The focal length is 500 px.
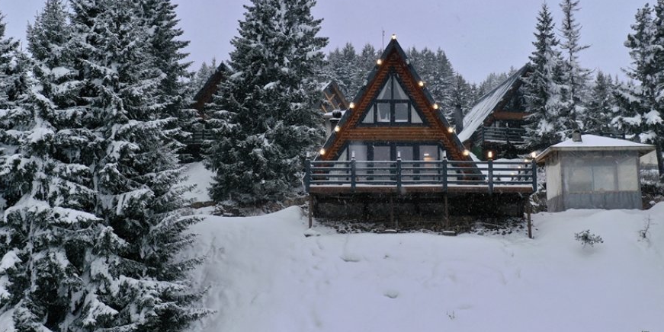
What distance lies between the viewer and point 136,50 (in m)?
15.9

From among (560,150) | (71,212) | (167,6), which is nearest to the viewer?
(71,212)

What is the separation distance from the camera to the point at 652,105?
31.1 meters

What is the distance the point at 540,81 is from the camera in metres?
33.6

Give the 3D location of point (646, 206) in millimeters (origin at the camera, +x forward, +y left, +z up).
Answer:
(25917, -16993, -2213)

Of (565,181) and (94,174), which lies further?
(565,181)

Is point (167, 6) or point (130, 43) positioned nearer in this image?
point (130, 43)

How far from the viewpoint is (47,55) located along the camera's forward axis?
587 inches

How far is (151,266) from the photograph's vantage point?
16.0 meters

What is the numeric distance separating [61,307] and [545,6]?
3327 cm

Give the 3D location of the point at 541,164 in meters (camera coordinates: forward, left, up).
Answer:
(29.11, -12.55, 0.11)

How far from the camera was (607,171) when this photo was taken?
24.2 metres

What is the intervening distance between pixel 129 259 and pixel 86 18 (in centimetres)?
740

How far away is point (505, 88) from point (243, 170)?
23.4m

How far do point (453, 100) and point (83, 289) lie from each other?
1485 inches

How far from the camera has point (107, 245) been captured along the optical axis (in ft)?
47.6

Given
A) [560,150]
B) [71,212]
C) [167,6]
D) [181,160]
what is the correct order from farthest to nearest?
[181,160]
[167,6]
[560,150]
[71,212]

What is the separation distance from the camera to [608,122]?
39.8 metres

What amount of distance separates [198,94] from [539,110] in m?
25.3

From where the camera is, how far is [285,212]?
2360cm

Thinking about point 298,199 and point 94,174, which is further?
point 298,199

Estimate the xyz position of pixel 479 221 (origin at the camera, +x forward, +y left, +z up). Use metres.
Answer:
(22.36, -6.71, -2.52)

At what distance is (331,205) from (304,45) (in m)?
13.2
